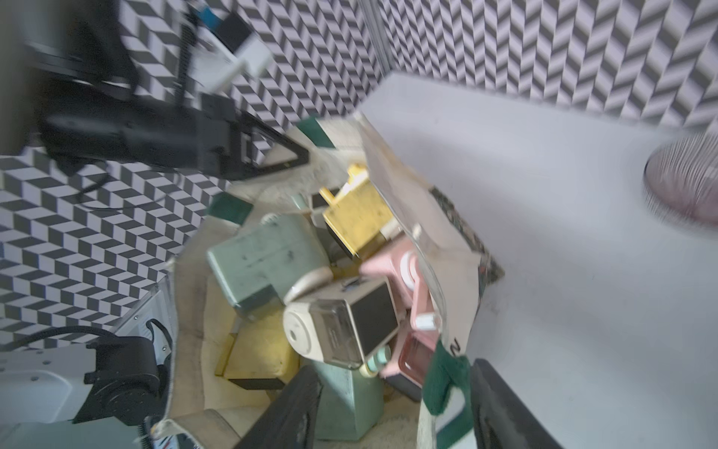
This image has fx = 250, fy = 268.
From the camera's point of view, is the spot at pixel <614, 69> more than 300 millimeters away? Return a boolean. True
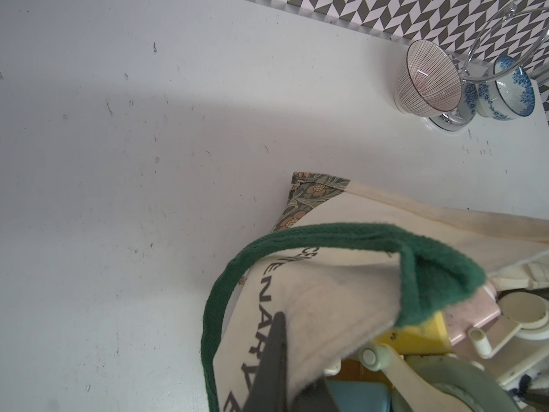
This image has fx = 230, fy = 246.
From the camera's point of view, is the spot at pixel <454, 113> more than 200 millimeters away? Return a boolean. True
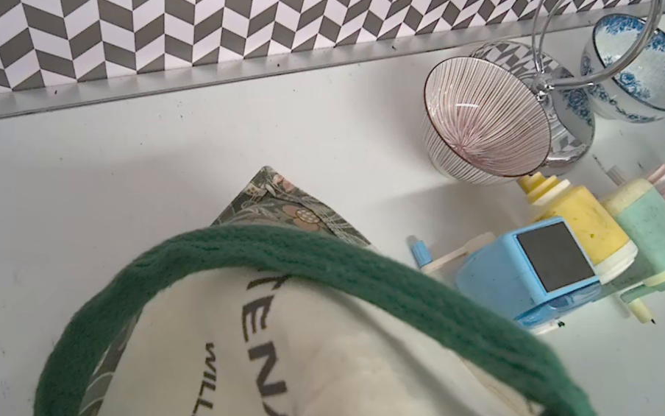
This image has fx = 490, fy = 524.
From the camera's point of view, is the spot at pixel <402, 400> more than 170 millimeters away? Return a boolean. False
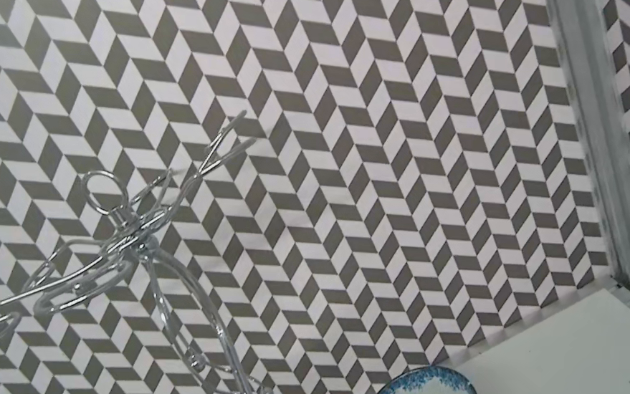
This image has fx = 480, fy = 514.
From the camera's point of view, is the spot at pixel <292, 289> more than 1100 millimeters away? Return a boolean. False
